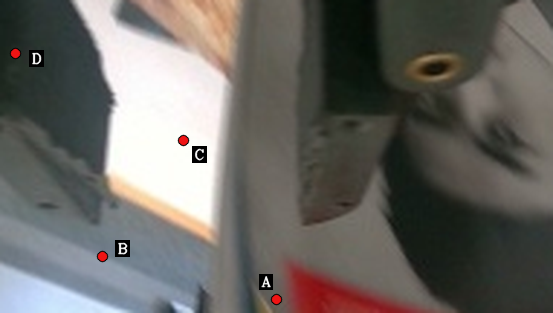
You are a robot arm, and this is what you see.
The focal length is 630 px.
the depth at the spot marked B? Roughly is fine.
About 194 centimeters.
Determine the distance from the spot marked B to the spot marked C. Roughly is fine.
About 156 centimeters.
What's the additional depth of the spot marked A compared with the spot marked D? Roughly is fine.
About 7 centimeters.
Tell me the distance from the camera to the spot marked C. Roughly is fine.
About 49 centimeters.
